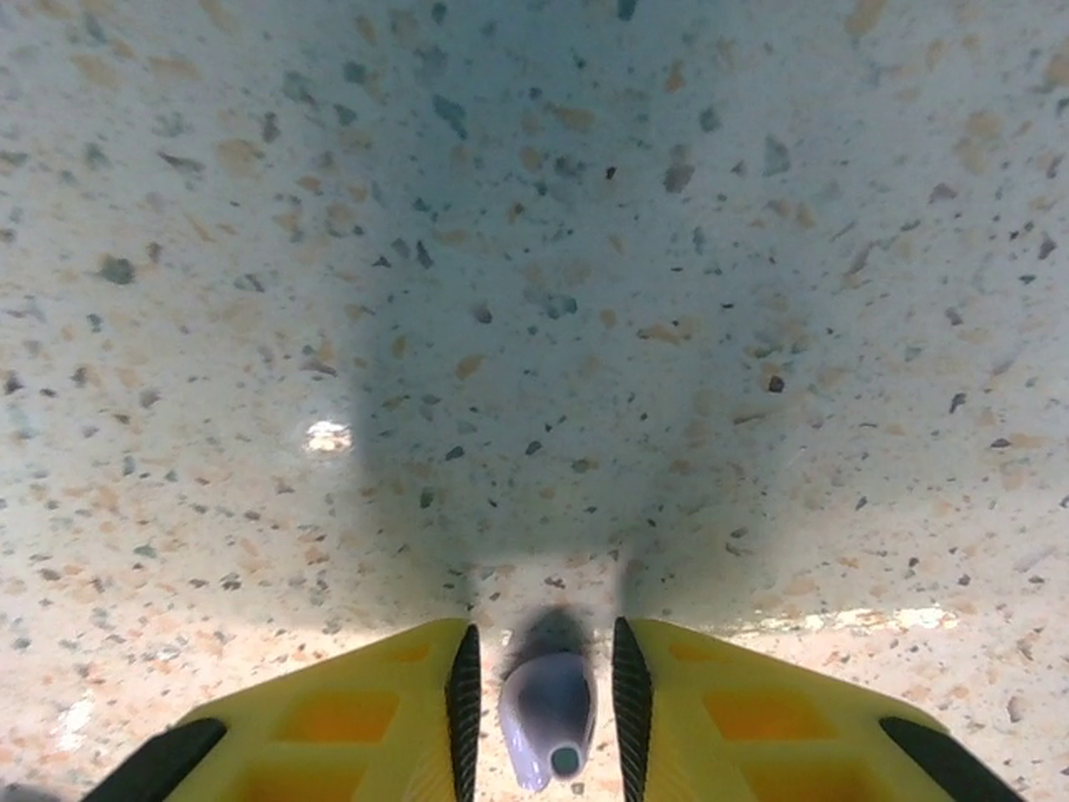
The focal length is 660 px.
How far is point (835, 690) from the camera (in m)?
0.067
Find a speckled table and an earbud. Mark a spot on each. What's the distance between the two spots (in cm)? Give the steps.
Speckled table: pixel (500, 251), depth ~ 7.1 cm
Earbud: pixel (548, 710), depth ~ 9.1 cm
Offset in the image plane ~ 6.0 cm
Depth offset = 9.1 - 7.1 = 2.0 cm
Distance = sqrt(offset in the image plane**2 + depth offset**2) = sqrt(6.0**2 + 2.0**2) = 6.3 cm
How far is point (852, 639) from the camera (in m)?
0.096
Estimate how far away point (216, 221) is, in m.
0.070
